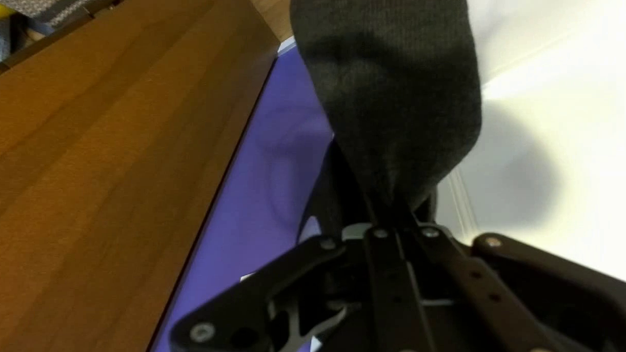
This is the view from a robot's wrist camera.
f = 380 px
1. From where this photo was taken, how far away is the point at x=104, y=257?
56.0 centimeters.
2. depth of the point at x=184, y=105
84.4 centimeters.
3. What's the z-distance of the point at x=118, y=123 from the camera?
66.4 centimeters.
